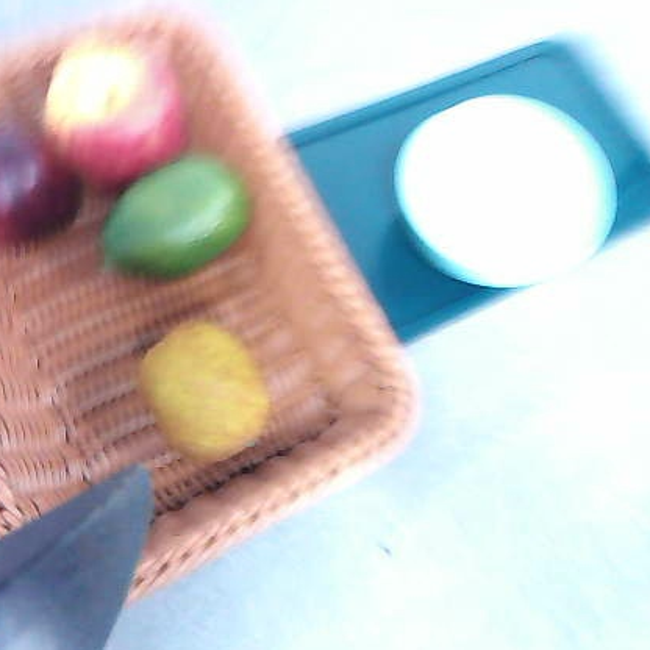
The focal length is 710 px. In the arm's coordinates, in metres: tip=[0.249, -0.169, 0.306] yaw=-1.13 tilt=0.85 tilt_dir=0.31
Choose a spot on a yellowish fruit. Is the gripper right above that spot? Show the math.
Yellowish fruit: pixel (205, 388)
Where the gripper would land: (340, 614)
Error right in the picture: about -0.074 m
Error up in the picture: about 0.096 m
Picture right, in the arm's axes = (cos(yaw), sin(yaw)) = (cos(-1.13), sin(-1.13)) = (0.427, -0.904)
Picture up, in the arm's axes = (-sin(yaw), cos(yaw)) = (0.904, 0.427)
Move = error right * picture right + error up * picture up = -0.074 * (0.427, -0.904) + 0.096 * (0.904, 0.427) = (0.055, 0.108) m
Target = tip + move = (0.249, -0.169) + (0.055, 0.108) = (0.304, -0.061) m
Distance to move = sqrt(0.055^2 + 0.108^2) = 0.121 m
Lined up (within 0.02 m)? 0.121 >= 0.02, so no
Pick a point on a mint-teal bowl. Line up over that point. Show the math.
Mint-teal bowl: pixel (507, 189)
Where the gripper would land: (340, 614)
Error right in the picture: about 0.091 m
Error up in the picture: about 0.246 m
Picture right, in the arm's axes = (cos(yaw), sin(yaw)) = (cos(-1.13), sin(-1.13)) = (0.427, -0.904)
Picture up, in the arm's axes = (-sin(yaw), cos(yaw)) = (0.904, 0.427)
Move = error right * picture right + error up * picture up = 0.091 * (0.427, -0.904) + 0.246 * (0.904, 0.427) = (0.261, 0.023) m
Target = tip + move = (0.249, -0.169) + (0.261, 0.023) = (0.510, -0.146) m
Distance to move = sqrt(0.261^2 + 0.023^2) = 0.262 m
Lined up to begin with (within 0.02 m)? 0.262 >= 0.02, so no
